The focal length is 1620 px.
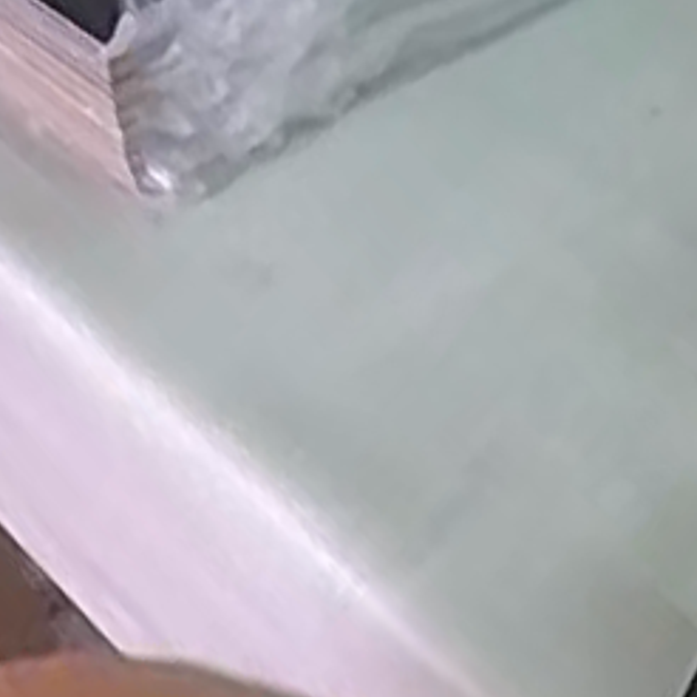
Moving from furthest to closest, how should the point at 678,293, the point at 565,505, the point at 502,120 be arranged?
the point at 502,120 → the point at 678,293 → the point at 565,505

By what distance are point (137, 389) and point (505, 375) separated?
0.402 feet

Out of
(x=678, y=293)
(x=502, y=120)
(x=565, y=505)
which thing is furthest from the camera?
(x=502, y=120)

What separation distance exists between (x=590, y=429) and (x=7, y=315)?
0.212m

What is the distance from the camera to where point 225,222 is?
1.896ft

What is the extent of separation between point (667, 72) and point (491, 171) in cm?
8.8

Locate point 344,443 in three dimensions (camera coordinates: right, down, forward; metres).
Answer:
(-0.001, 0.029, 0.506)

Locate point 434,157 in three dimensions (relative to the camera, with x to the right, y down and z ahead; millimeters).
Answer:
(32, -70, 592)

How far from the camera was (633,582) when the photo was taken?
1.584ft

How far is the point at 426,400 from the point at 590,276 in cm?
7.9

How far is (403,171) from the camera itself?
588 millimetres

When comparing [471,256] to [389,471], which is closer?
[389,471]

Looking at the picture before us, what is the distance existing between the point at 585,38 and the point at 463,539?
24.0cm

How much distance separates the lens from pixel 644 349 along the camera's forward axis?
53.3 centimetres

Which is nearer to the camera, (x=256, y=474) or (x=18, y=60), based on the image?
(x=256, y=474)

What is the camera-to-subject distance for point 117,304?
0.564 metres

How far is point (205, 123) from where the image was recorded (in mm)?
562

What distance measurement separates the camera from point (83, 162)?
60.0 centimetres

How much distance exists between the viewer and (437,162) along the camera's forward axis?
590 millimetres

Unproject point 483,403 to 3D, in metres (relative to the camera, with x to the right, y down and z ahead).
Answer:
(0.042, 0.017, 0.516)

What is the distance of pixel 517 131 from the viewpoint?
1.958 feet

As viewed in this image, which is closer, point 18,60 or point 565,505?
point 565,505

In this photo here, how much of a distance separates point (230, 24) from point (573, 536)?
0.675 feet
